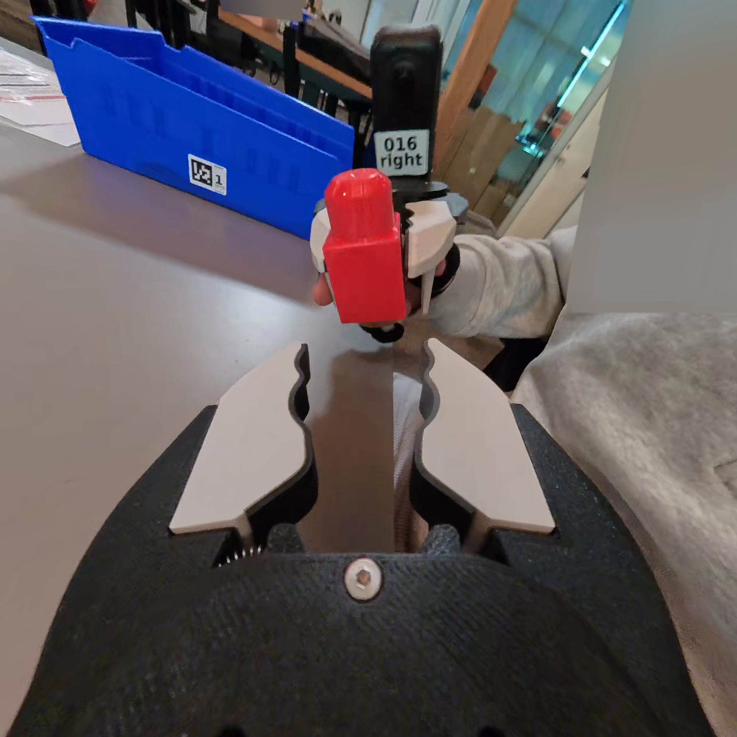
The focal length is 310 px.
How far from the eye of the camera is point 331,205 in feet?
0.40

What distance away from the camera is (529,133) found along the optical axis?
3.80 meters

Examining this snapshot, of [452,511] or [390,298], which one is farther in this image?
[390,298]

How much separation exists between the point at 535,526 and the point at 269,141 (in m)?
0.39

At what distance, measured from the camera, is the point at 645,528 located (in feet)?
0.56

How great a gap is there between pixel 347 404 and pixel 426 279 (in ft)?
0.39

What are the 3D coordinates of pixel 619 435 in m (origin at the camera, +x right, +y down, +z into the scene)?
(0.156, 0.041, 0.192)

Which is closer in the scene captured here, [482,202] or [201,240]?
[201,240]

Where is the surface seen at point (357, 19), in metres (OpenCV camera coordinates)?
(-0.181, -5.581, 4.948)

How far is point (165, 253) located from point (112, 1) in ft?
10.38

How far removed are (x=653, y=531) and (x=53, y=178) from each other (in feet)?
1.77

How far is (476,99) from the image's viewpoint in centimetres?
378.0

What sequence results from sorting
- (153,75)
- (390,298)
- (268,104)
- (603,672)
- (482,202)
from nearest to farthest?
1. (603,672)
2. (390,298)
3. (153,75)
4. (268,104)
5. (482,202)

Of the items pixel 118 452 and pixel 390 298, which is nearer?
pixel 390 298

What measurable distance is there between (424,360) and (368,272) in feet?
0.15

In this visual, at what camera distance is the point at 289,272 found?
33.7 cm

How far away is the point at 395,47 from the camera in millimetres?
186

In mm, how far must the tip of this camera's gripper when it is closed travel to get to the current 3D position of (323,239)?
60

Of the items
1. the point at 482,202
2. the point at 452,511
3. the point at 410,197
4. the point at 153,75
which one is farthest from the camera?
the point at 482,202

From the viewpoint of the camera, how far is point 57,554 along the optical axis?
0.13m

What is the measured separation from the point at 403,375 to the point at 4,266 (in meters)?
0.33

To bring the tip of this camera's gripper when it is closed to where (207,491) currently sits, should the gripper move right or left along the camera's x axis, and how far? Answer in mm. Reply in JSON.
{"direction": "left", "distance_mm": 34}

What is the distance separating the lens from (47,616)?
0.12 meters

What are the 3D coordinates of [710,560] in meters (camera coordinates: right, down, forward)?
(0.151, 0.085, 0.137)

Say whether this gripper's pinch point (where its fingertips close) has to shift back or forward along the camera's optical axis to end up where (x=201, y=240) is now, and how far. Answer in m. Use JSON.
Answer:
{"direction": "forward", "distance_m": 0.173}

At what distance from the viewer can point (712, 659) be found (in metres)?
0.14

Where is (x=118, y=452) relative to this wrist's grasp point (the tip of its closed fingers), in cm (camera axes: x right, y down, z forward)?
(-13.3, 5.4, 2.1)
